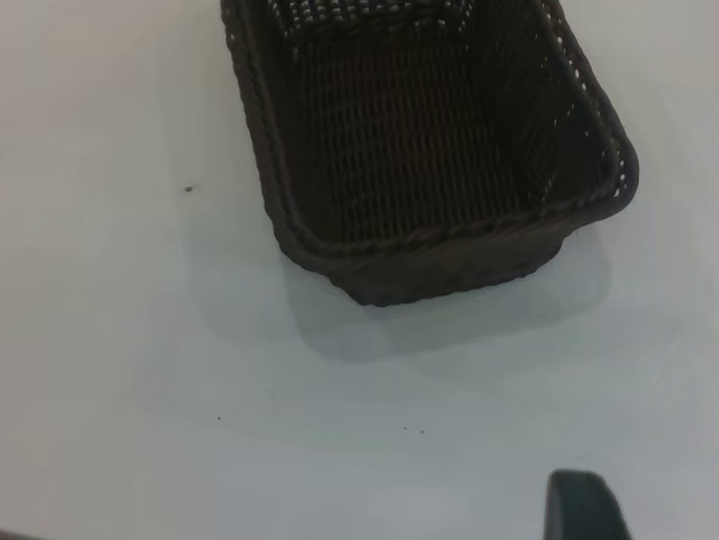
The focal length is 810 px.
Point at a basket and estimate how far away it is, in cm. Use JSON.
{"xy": [437, 139], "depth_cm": 55.2}
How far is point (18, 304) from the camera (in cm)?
49.9
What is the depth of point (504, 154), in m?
0.54
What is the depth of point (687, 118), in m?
0.58
